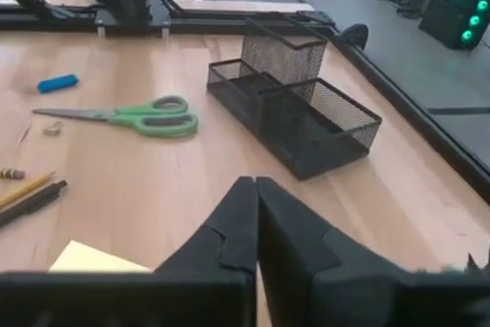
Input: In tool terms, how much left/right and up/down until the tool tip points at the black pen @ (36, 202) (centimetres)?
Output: 17.3 centimetres left, then 11.8 centimetres down
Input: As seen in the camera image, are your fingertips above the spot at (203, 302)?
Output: yes
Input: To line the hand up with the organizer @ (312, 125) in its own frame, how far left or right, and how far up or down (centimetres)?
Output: 10.6 centimetres right, then 10.2 centimetres down
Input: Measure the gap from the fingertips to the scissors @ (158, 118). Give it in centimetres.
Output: 35.2 centimetres
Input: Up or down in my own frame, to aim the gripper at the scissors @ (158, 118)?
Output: down
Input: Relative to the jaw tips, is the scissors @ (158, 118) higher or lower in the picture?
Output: higher
